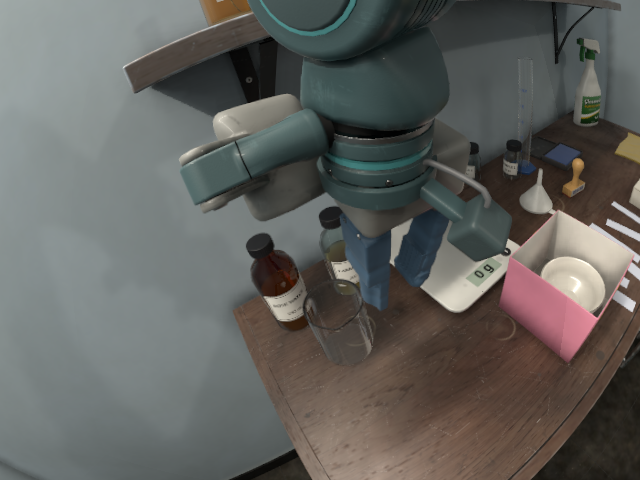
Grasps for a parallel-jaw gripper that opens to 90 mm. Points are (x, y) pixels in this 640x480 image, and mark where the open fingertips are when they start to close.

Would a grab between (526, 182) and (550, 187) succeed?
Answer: Yes

